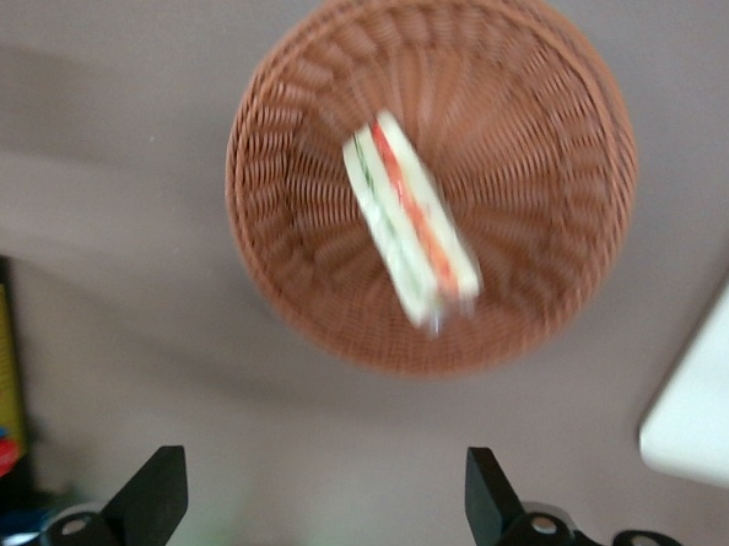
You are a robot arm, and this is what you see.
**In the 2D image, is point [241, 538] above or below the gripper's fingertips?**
In the 2D image, point [241, 538] is below the gripper's fingertips.

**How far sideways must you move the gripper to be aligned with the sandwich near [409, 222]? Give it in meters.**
Around 0.042 meters right.

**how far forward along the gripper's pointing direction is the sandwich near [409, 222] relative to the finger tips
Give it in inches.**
Close to 6.5 inches.

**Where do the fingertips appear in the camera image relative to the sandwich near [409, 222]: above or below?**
The fingertips appear below the sandwich near [409, 222] in the camera image.

